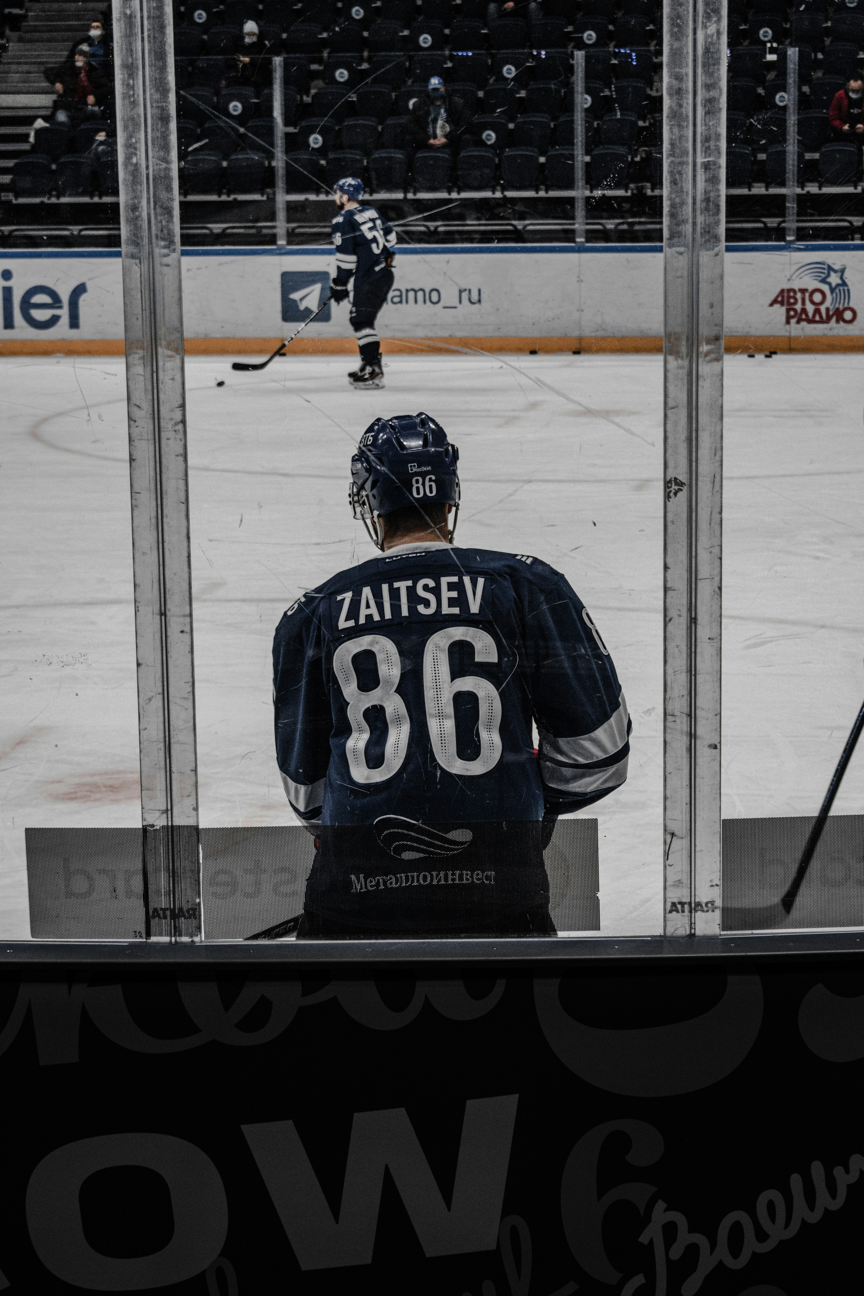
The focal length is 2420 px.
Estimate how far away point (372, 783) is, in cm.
477.4
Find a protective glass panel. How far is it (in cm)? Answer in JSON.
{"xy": [512, 437], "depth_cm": 475.8}
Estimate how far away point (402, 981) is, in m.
4.612
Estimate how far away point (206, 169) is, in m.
4.478
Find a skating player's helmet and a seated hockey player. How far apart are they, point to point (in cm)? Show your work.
Skating player's helmet: at (403, 471), depth ≈ 475.8 cm
Seated hockey player: at (437, 713), depth ≈ 474.2 cm
Gap across the image ≈ 48.0 cm
Depth gap = 475.8 - 474.2 = 1.6 cm
Straight-line distance = sqrt(gap across the image^2 + depth gap^2) = sqrt(48.0^2 + 1.6^2) = 48.0 cm
